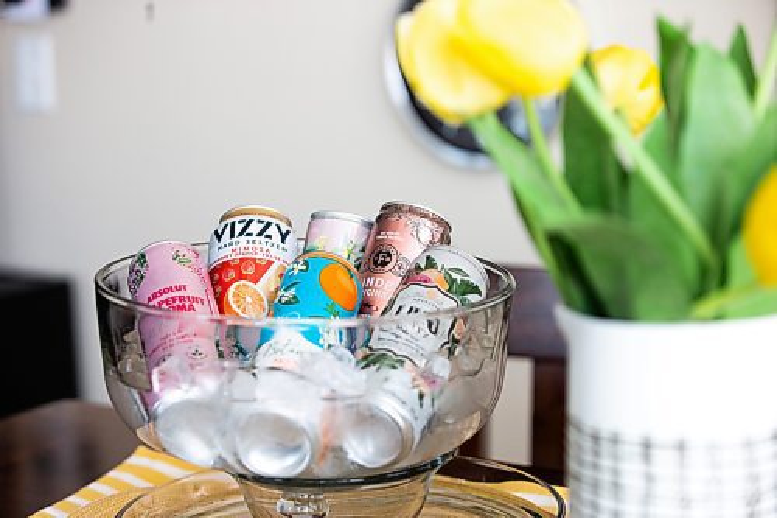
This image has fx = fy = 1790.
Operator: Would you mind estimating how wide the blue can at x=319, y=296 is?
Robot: 0.058 meters
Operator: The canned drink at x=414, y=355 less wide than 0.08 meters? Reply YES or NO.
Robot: YES
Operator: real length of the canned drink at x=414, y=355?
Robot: 0.147 meters
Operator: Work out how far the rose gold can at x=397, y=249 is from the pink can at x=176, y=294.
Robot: 0.172 meters
